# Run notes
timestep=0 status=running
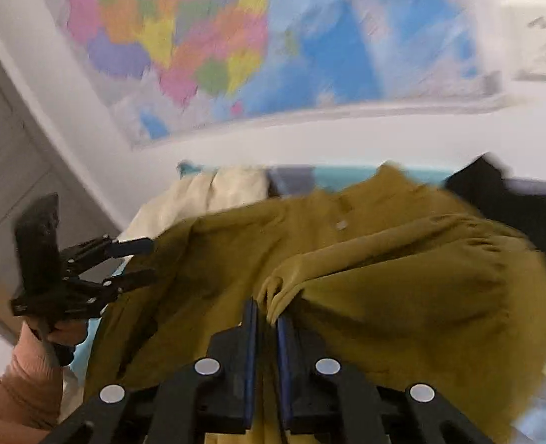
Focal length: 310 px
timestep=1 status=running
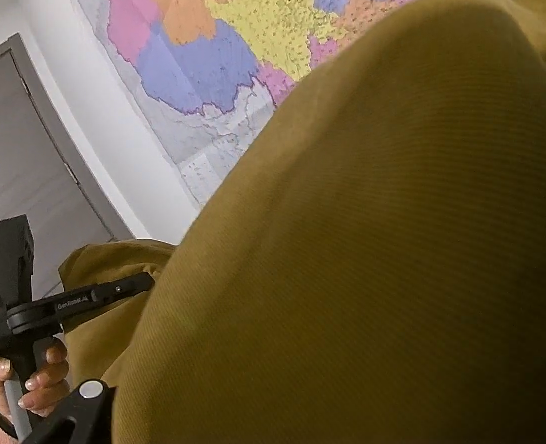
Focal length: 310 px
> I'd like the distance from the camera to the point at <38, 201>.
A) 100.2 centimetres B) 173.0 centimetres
A) 100.2 centimetres
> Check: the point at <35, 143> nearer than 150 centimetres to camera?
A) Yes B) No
A) Yes
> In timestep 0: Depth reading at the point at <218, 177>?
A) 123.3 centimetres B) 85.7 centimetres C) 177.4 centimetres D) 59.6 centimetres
D) 59.6 centimetres
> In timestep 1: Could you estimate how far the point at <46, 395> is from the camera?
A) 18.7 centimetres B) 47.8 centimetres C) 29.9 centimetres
A) 18.7 centimetres
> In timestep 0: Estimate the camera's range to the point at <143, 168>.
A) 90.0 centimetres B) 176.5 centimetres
A) 90.0 centimetres
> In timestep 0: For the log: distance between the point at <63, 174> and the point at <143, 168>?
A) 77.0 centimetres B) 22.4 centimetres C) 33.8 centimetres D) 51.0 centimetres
A) 77.0 centimetres
